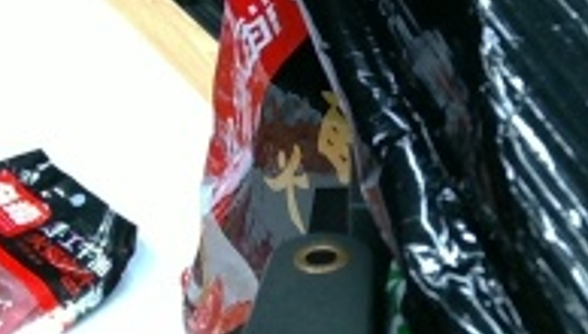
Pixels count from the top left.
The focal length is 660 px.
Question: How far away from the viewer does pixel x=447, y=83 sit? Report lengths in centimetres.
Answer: About 7.2 centimetres from the camera.

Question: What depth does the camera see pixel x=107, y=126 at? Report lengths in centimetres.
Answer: I'd say 48.2 centimetres.

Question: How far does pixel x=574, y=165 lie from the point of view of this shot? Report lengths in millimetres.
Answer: It's 62 millimetres away.

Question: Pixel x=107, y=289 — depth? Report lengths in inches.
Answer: Depth: 15.0 inches.

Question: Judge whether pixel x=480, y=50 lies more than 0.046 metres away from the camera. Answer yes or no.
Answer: Yes

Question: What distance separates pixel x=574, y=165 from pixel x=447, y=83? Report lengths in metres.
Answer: 0.017 metres or so.

